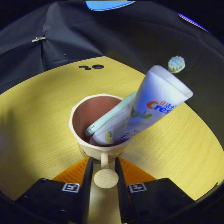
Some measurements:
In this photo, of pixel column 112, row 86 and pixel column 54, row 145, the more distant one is pixel column 112, row 86.
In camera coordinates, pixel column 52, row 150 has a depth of 0.163 m.
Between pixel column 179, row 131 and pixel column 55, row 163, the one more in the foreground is pixel column 55, row 163.
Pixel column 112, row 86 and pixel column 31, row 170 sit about 0.345 m from each other.
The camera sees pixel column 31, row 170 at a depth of 0.120 m.
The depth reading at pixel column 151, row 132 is 0.210 m.
